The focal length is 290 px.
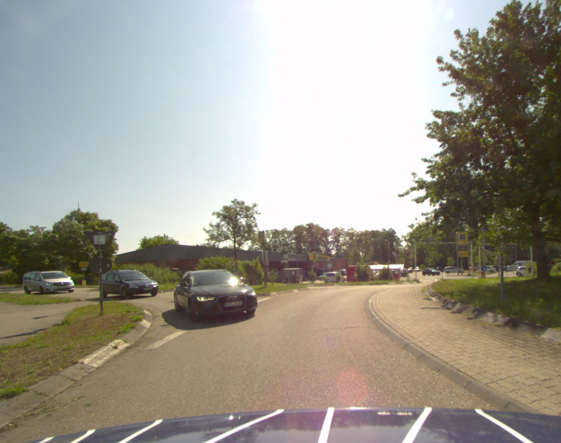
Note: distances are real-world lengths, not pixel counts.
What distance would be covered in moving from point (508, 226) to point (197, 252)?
48303mm

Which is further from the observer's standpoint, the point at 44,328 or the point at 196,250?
the point at 196,250

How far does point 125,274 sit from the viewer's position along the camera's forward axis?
18493 millimetres

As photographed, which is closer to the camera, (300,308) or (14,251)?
(300,308)

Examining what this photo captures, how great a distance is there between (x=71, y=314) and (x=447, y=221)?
14559mm

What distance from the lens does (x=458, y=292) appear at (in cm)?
920

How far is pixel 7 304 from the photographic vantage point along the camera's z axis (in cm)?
1888

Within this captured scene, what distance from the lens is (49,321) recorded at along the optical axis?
1136cm

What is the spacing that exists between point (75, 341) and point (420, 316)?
27.3ft

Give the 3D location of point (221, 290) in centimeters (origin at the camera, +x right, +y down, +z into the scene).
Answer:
(-169, 209, 880)

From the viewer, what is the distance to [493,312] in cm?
540

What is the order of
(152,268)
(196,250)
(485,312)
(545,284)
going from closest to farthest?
(485,312), (545,284), (152,268), (196,250)

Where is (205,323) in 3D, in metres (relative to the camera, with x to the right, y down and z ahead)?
(-2.17, 3.07, 8.80)

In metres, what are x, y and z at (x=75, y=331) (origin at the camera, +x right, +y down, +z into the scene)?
(-5.51, 3.09, 8.69)

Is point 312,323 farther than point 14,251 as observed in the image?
No

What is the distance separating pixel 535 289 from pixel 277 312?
8.84 metres

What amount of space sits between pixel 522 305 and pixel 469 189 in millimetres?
4410

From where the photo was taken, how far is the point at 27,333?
362 inches

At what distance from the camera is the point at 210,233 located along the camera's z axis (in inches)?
713

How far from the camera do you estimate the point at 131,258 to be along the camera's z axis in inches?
2432

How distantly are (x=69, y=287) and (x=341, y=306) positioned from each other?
25136 millimetres

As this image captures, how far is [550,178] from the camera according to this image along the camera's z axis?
23.0ft

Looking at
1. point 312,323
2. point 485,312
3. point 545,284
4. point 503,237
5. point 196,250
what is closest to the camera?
point 485,312
